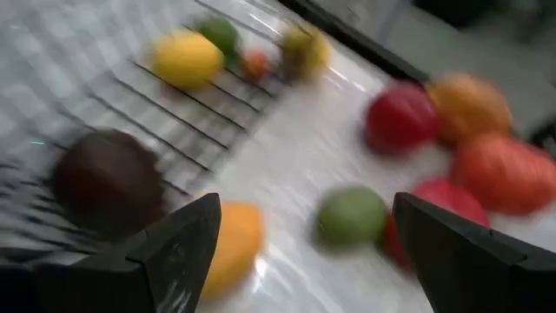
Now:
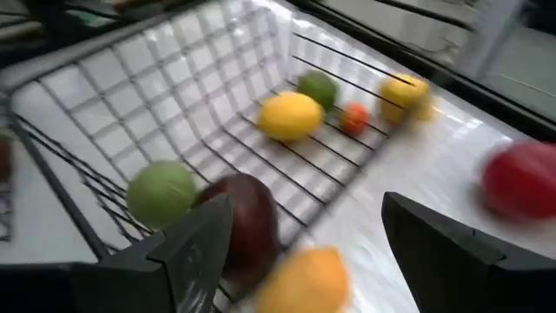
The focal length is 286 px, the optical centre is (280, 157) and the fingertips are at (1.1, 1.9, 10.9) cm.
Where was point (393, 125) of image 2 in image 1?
[291, 72]
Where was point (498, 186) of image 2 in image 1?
[378, 126]
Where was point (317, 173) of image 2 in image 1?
[219, 119]
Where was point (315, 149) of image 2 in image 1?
[216, 95]
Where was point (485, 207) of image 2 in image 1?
[368, 145]
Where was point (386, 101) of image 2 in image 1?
[284, 49]
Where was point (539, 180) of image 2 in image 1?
[409, 118]
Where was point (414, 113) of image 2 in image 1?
[309, 61]
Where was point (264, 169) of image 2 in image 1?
[161, 117]
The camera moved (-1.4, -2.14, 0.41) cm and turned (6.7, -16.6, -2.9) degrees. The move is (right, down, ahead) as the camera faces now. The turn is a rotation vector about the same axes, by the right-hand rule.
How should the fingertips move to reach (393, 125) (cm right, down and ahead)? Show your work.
Match in image 1: (291, 72)
Lens distortion: small
Without the rotation = (291, 72) rotated by (-6.7, 16.6, 2.9) degrees = (380, 107)
Parallax in y = 107 - 125 = -18 px
Pixels from centre = 107 - 157 = -50 px
Depth = (focal length · move down - pixels from centre · move ahead) / parallax = (286 · (-2.14) - (-50) · 0.41) / (-18) = (-612.04 - (-20.5)) / (-18) = -591.54 / (-18) = 32.9 cm
Right of the camera ≈ 13.2 cm
Down from the camera ≈ -3.7 cm
From the fingertips = (right, down, depth) - fingertips = (13.2, -3.7, 32.9) - (1.1, 1.9, 10.9) = (12.1, -5.6, 22.0) cm
Between the fingers? no
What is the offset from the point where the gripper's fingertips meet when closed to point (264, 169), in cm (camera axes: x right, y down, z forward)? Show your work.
Match in image 1: (161, 117)
Lens distortion: small
Without the rotation = (161, 117) rotated by (-6.7, 16.6, 2.9) degrees = (252, 149)
Parallax in y = 149 - 169 = -20 px
Pixels from centre = 149 - 157 = -8 px
Depth = (focal length · move down - pixels from centre · move ahead) / parallax = (286 · (-2.14) - (-8) · 0.41) / (-20) = (-612.04 - (-3.28)) / (-20) = -608.76 / (-20) = 30.4 cm
Right of the camera = (x - centre x) · depth / focal length = (264 - 280) · 30.4 / 286 = -1.7 cm
Down from the camera = (y - centre y) · depth / focal length = (169 - 157) · 30.4 / 286 = 1.3 cm
From the fingertips = (right, down, depth) - fingertips = (-1.7, 1.3, 30.4) - (1.1, 1.9, 10.9) = (-2.8, -0.6, 19.5) cm
Between the fingers? no
